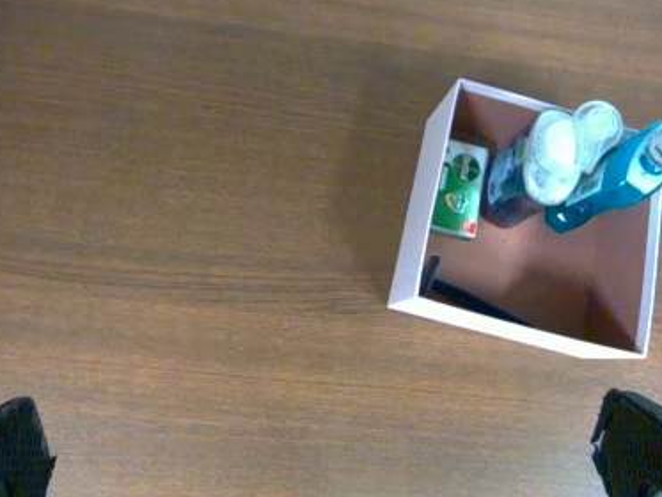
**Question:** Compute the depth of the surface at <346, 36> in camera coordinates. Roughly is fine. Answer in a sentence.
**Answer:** Looking through the camera, the surface at <346, 36> is about 575 mm away.

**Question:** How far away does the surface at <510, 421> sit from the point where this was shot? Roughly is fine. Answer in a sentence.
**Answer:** Along the camera's viewing axis, the surface at <510, 421> is 522 mm out.

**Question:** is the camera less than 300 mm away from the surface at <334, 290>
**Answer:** no

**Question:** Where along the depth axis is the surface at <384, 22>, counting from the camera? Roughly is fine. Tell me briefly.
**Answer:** The depth at the surface at <384, 22> is 584 mm.

